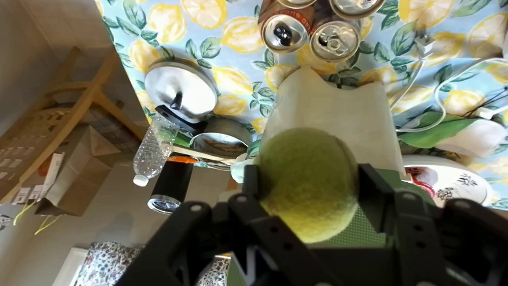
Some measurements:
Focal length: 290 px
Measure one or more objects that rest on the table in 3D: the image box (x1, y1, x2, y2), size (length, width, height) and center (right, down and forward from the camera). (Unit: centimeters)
white charging cable: [390, 33, 435, 109]; [9.9, 3.7, 2.7]; [26.1, -13.2, 47.5] cm
metal pot lid: [144, 61, 217, 122]; [15.1, 13.5, 5.0]; [-15.6, -10.7, 62.4] cm

